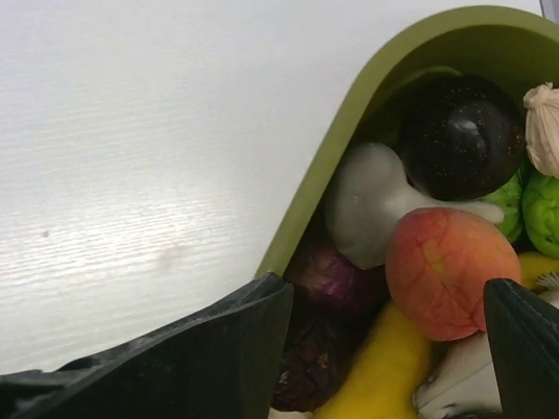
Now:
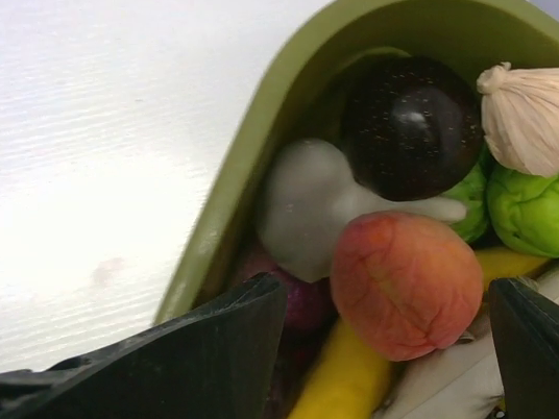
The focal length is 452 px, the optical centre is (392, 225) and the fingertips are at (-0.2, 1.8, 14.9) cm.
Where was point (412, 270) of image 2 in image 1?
[463, 255]
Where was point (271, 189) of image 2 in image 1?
[341, 182]
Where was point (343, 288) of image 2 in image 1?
[399, 271]
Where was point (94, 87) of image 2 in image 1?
[175, 93]
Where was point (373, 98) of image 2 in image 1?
[434, 108]
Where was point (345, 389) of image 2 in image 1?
[391, 366]
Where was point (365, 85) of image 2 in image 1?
[426, 97]
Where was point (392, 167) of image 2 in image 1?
[446, 168]
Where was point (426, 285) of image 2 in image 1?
[475, 268]
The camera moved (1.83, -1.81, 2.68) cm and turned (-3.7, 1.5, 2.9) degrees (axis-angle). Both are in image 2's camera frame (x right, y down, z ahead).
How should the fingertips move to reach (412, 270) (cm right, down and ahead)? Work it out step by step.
Match in image 1: (463, 255)
Lens distortion: small
Without the rotation = (463, 255) rotated by (3.7, -1.5, -2.9) degrees = (451, 222)
Disparity in y = 222 - 270 = -48 px
Pixels from centre = 222 - 225 = -3 px
Depth = (focal length × move down - pixels from centre × move ahead) / disparity = (452 × (-1.81) - (-3) × 2.68) / (-48) = (-818.12 - (-8.04)) / (-48) = -810.08 / (-48) = 16.9 cm
Right of the camera = (x - centre x) × depth / focal length = (412 - 392) × 16.9 / 452 = 0.7 cm
Down from the camera = (y - centre y) × depth / focal length = (270 - 225) × 16.9 / 452 = 1.7 cm
From the fingertips = (right, down, depth) - fingertips = (0.7, 1.7, 16.9) - (-0.2, 1.8, 14.9) = (0.9, -0.1, 2.0) cm
Would closing now pinch that exact spot? maybe
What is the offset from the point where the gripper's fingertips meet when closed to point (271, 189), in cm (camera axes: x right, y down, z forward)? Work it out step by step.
Match in image 1: (341, 182)
Lens distortion: small
Without the rotation = (341, 182) rotated by (3.7, -1.5, -2.9) degrees = (326, 155)
Disparity in x = 326 - 271 = 55 px
Pixels from centre = 326 - 392 = -66 px
Depth = (focal length × move right - pixels from centre × move ahead) / disparity = (452 × 1.83 - (-66) × 2.68) / 55 = (827.16 - (-176.88)) / 55 = 1004.04 / 55 = 18.3 cm
Right of the camera = (x - centre x) × depth / focal length = (271 - 392) × 18.3 / 452 = -4.9 cm
Down from the camera = (y - centre y) × depth / focal length = (189 - 225) × 18.3 / 452 = -1.5 cm
From the fingertips = (right, down, depth) - fingertips = (-4.9, -1.5, 18.3) - (-0.2, 1.8, 14.9) = (-4.7, -3.3, 3.4) cm
Would closing now pinch that exact spot? no
